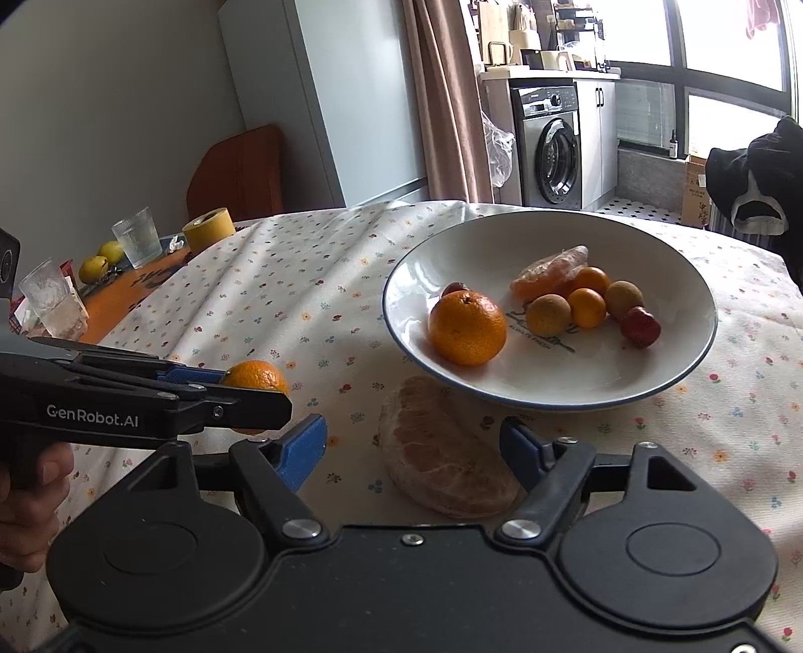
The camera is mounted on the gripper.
Query: Let's figure out how wide the small orange at column 466, row 325 is.
Result: 1.6 inches.
Query: please estimate depth for the yellow roll
Result: 18.7 inches.
